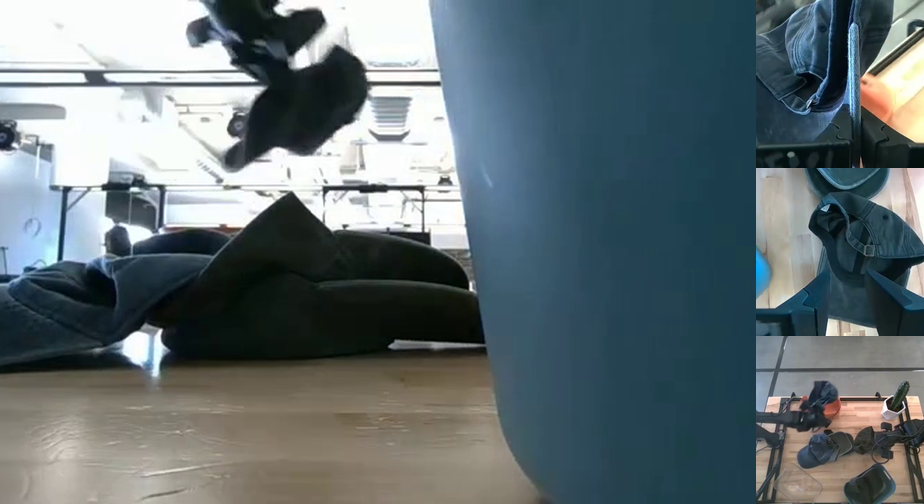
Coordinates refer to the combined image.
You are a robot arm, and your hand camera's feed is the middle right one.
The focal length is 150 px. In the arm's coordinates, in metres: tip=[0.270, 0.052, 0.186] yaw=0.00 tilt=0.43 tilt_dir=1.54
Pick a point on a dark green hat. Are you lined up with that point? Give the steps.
Dark green hat: pixel (875, 256)
Going straight down, the gripper lands at: (841, 268)
Gap right in the image ≈ 0.067 m
Gap up in the image ≈ 0.024 m
Image right, in the arm's axes = (cos(yaw), sin(yaw)) = (cos(0.00), sin(0.00)) = (1.000, 0.000)
Image up, in the arm's axes = (-sin(yaw), cos(yaw)) = (0.000, 1.000)
Move = gap right × image right + gap up × image up = 0.067 × (1.000, 0.000) + 0.024 × (0.000, 1.000) = (0.067, 0.024) m
Target = tip + move = (0.270, 0.052) + (0.067, 0.024) = (0.337, 0.076) m
Length of the move = √(0.067² + 0.024²) = 0.071 m
Lined up (within 0.02 m)? 0.071 ≥ 0.02, so no
